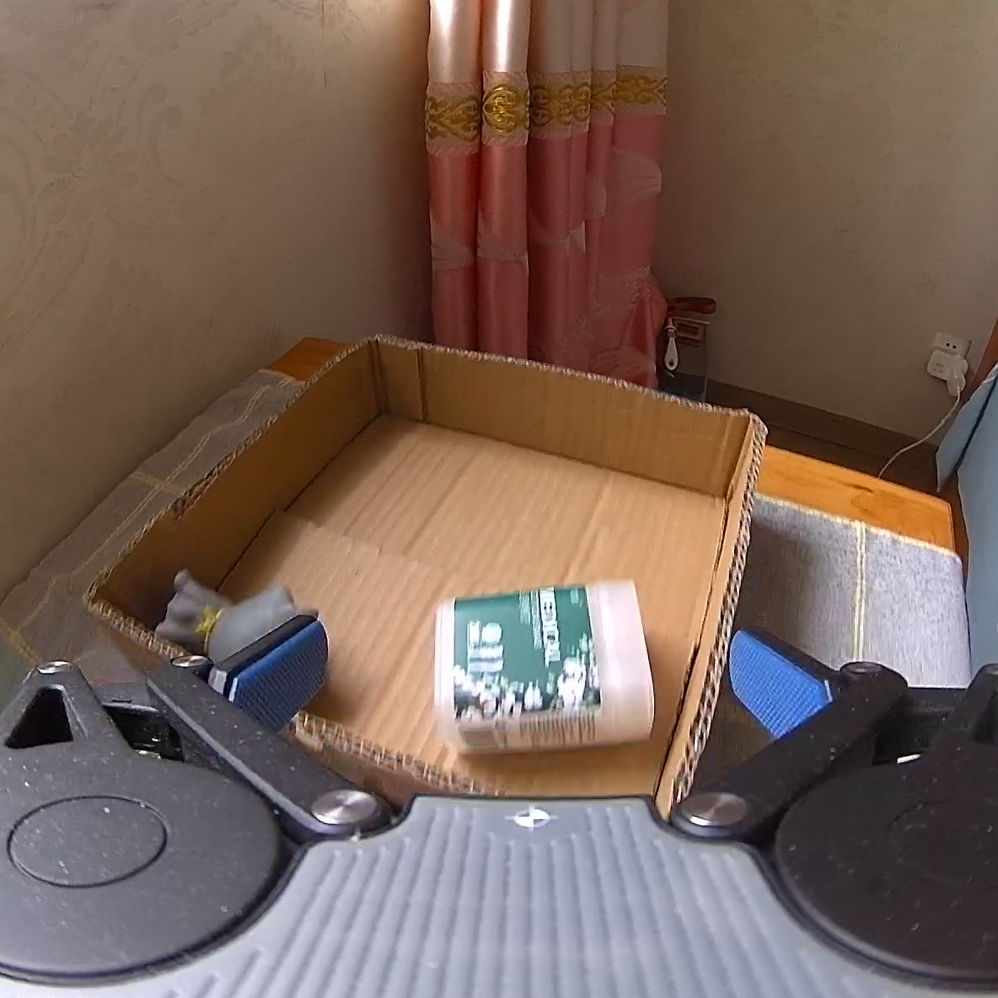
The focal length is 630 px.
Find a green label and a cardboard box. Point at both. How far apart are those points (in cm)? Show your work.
Green label: at (521, 649), depth ≈ 23.5 cm
Cardboard box: at (418, 474), depth ≈ 37.6 cm
Gap in the image plane ≈ 9.3 cm
Depth gap = 37.6 - 23.5 = 14.1 cm
Straight-line distance = √(gap in the image plane² + depth gap²) = √(9.3² + 14.1²) = 16.9 cm
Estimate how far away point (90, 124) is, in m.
0.28
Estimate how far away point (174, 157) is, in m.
0.36
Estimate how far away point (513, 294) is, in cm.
68.4
